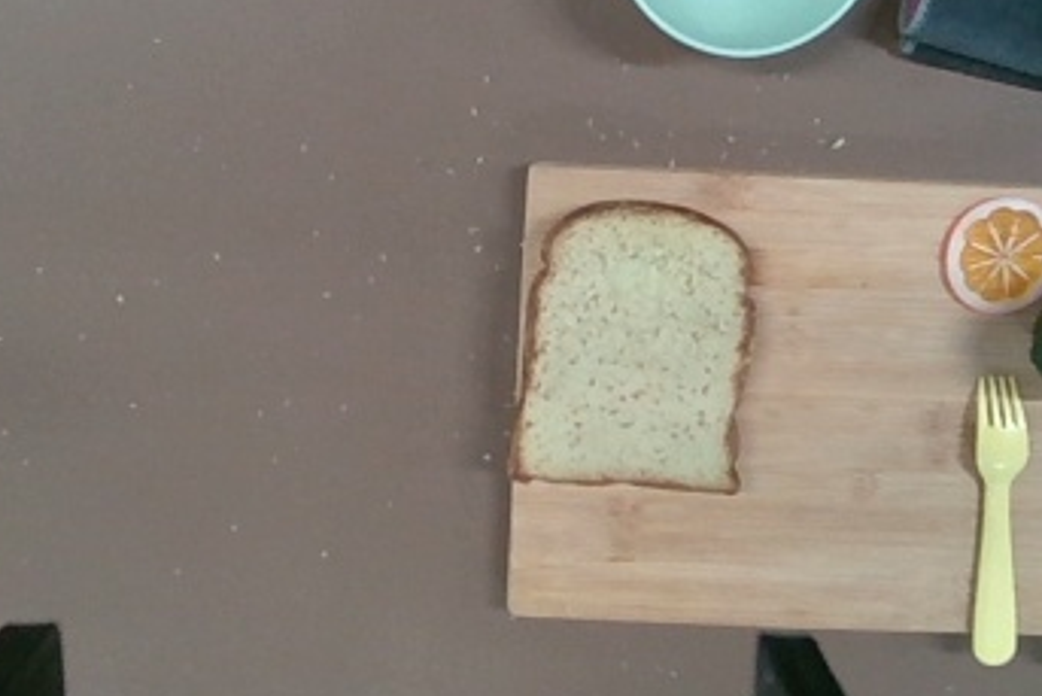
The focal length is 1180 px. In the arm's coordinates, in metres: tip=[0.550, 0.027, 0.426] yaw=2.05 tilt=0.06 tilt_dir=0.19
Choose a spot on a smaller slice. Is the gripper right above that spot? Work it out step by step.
Smaller slice: pixel (642, 296)
Going straight down, the gripper lands at: (481, 204)
Gap right in the picture ≈ 0.078 m
Gap up in the picture ≈ -0.044 m
Picture right, in the arm's axes = (cos(yaw), sin(yaw)) = (cos(2.05), sin(2.05)) = (-0.461, 0.887)
Picture up, in the arm's axes = (-sin(yaw), cos(yaw)) = (-0.887, -0.461)
Move = gap right × picture right + gap up × picture up = 0.078 × (-0.461, 0.887) + (-0.044) × (-0.887, -0.461) = (0.003, 0.089) m
Goal = tip + move = (0.550, 0.027) + (0.003, 0.089) = (0.553, 0.116) m
Length of the move = √(0.003² + 0.089²) = 0.089 m
Lined up (within 0.02 m)? 0.089 ≥ 0.02, so no
